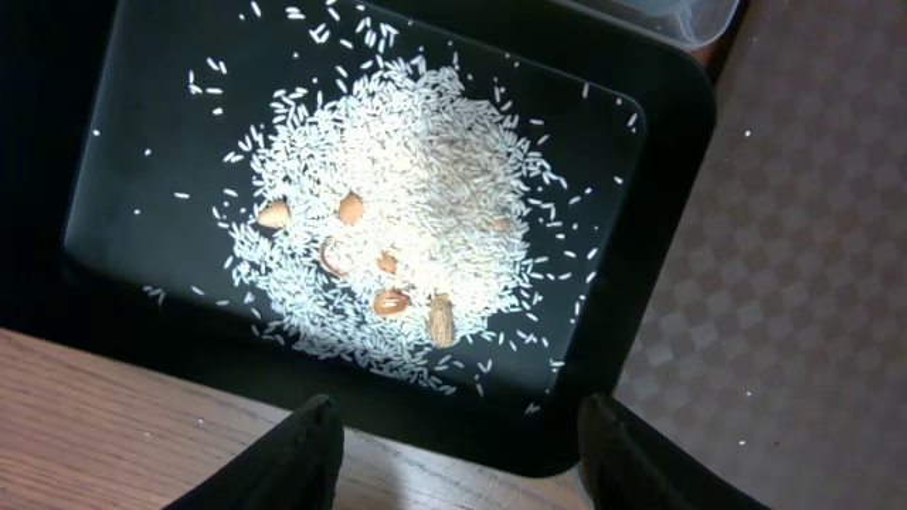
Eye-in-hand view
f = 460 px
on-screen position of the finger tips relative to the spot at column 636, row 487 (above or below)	Above.
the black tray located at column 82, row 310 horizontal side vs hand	Left.
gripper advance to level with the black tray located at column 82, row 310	0.105 meters.
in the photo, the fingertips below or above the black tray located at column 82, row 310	Below.
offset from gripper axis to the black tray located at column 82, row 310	Left 0.171 meters, then down 0.042 meters.
